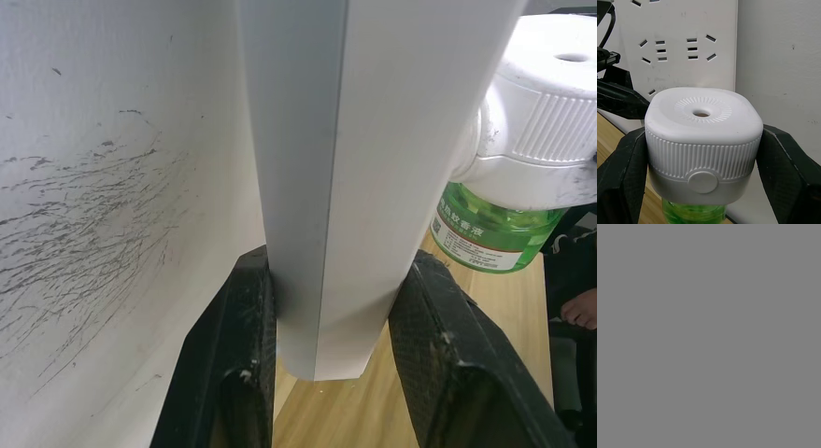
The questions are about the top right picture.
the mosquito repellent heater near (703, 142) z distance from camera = 7 centimeters
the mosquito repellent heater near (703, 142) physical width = 5 centimeters
